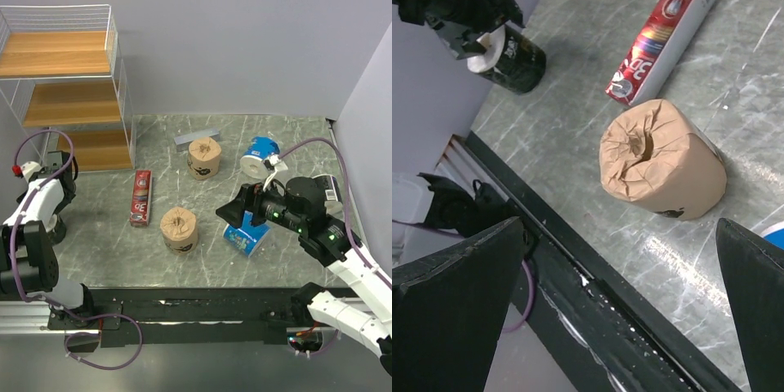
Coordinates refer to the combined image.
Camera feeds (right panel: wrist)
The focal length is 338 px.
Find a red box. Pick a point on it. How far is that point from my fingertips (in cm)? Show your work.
Where the fingertips would meet: pixel (618, 226), depth ≈ 14.9 cm
Red box: pixel (663, 36), depth ≈ 44.9 cm
Ahead = object depth - fingertip depth = 44.9 - 14.9 = 30.0 cm
Right of the fingertips ≈ 4.9 cm
Down from the fingertips ≈ -21.6 cm
Distance = sqrt(ahead^2 + right^2 + down^2) = sqrt(30.0^2 + 4.9^2 + (-21.6)^2) = 37.3 cm
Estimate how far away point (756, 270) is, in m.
0.102
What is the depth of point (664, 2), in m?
0.461
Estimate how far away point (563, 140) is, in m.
0.566
